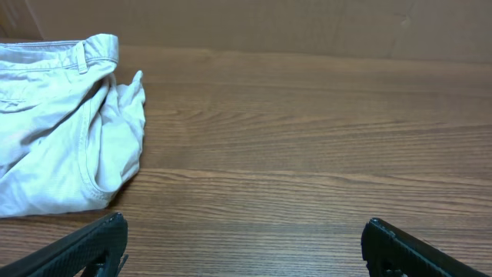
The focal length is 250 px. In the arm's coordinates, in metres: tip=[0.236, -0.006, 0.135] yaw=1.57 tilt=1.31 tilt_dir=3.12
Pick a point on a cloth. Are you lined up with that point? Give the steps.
Cloth: pixel (72, 119)
Where the gripper would land if it went straight down: below the image
Offset right in the image: about -0.194 m
Offset up in the image: about 0.179 m
Image right, in the arm's axes = (cos(yaw), sin(yaw)) = (cos(1.57), sin(1.57)) = (0.001, 1.000)
Image up, in the arm's axes = (-sin(yaw), cos(yaw)) = (-1.000, 0.001)
Move = offset right * image right + offset up * image up = -0.194 * (0.001, 1.000) + 0.179 * (-1.000, 0.001) = (-0.179, -0.194) m
New position = tip + move = (0.236, -0.006) + (-0.179, -0.194) = (0.057, -0.200) m
Distance to move = sqrt((-0.179)^2 + (-0.194)^2) = 0.264 m
Lined up (within 0.02 m)? 0.264 >= 0.02, so no
